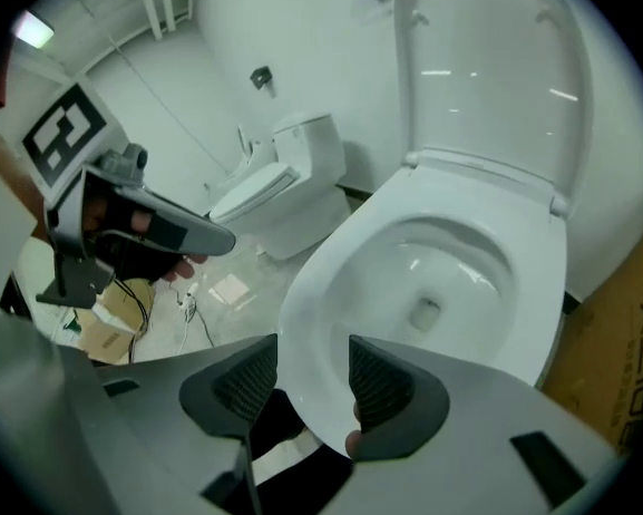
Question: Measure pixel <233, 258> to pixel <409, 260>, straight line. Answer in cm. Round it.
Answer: approx. 119 centimeters

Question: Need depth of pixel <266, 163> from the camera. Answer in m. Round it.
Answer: approx. 1.46 meters

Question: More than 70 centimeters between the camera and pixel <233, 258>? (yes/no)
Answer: yes

